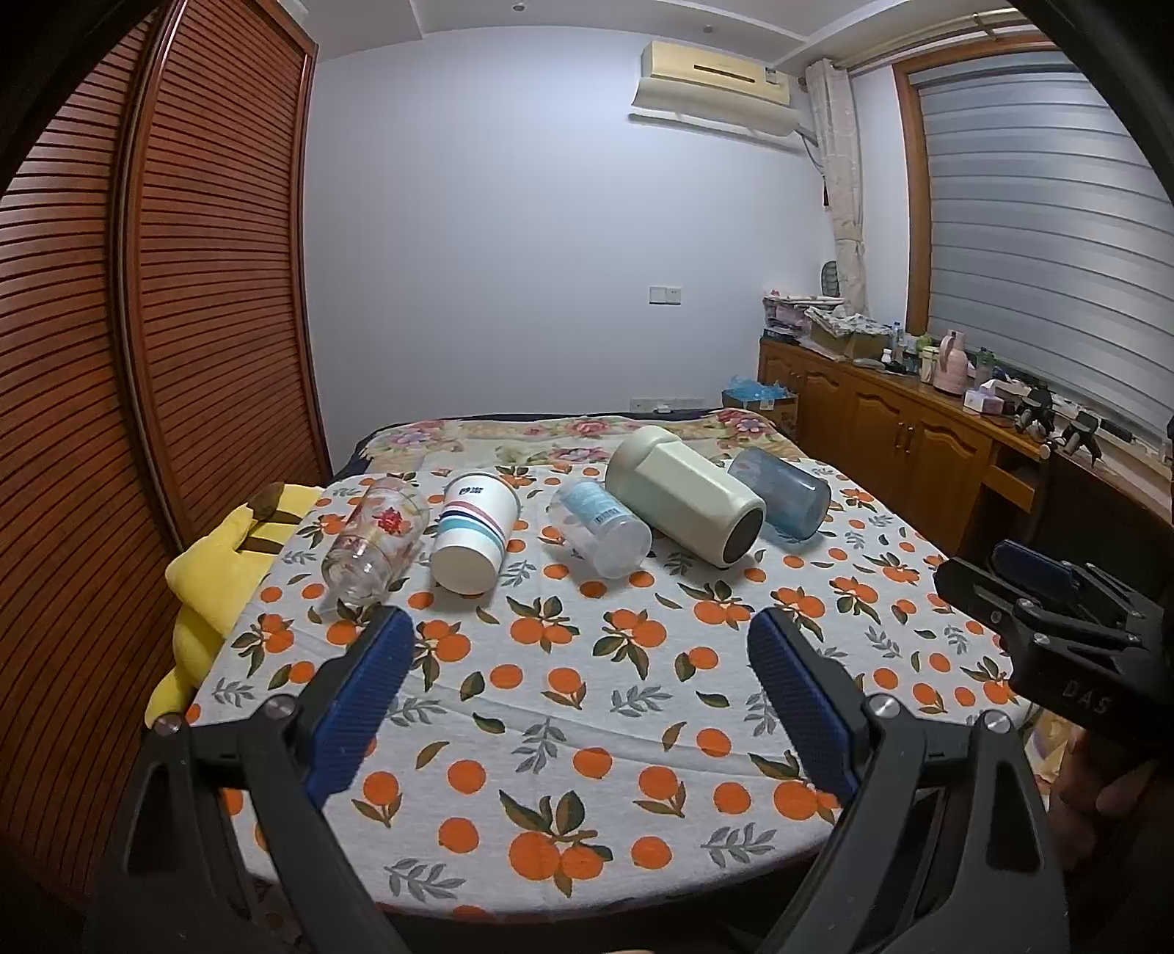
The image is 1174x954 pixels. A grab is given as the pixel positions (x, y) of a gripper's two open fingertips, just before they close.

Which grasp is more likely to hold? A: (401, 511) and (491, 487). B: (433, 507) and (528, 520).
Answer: B

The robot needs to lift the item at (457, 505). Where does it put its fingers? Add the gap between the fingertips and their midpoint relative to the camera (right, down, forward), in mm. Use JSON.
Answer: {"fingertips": [[430, 531], [523, 531]], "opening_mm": 77, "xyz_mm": [-87, 35, 355]}

